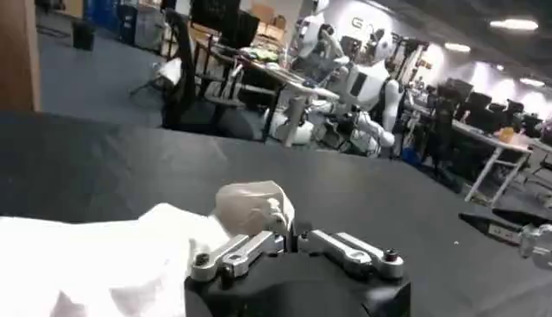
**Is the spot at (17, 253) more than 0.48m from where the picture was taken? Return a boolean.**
false

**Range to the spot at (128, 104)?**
2.834m

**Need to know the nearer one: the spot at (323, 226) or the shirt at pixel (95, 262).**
the shirt at pixel (95, 262)

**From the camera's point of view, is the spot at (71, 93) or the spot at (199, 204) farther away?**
the spot at (71, 93)

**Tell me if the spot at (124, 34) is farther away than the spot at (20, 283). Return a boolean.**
true

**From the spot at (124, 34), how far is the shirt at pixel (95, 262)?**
6.317m

